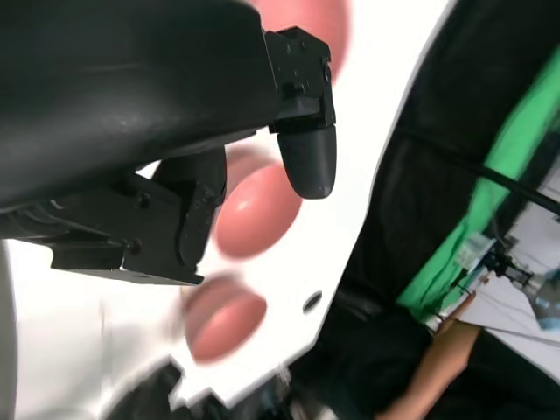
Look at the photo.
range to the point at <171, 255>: 10 cm.
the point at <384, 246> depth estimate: 104 cm.
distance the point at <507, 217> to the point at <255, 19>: 131 cm.
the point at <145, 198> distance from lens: 9 cm.
